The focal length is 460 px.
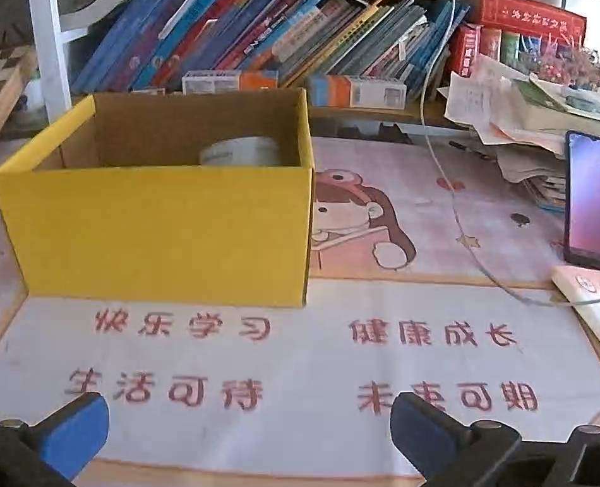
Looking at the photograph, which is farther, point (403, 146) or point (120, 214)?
point (403, 146)

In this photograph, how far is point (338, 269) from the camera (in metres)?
0.406

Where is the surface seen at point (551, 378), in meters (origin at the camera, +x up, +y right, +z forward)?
(-0.096, 0.192, 0.308)

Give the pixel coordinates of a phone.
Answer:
(595,200)

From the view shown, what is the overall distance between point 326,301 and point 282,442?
134mm

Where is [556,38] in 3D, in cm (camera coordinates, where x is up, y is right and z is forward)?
(35.6, 44.5, 66.8)

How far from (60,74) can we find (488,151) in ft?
2.139

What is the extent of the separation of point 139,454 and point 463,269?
31.5 centimetres

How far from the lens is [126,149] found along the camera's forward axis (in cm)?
49.2

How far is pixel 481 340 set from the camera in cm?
33.9

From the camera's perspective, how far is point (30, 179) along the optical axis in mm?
290

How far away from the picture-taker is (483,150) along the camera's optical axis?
2.162ft

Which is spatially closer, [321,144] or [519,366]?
[519,366]

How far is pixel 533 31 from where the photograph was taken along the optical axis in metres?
0.672

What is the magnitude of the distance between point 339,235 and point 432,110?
36.2cm

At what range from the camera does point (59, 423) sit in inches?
3.65

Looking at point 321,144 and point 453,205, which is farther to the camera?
point 321,144

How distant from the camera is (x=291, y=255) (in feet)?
1.085
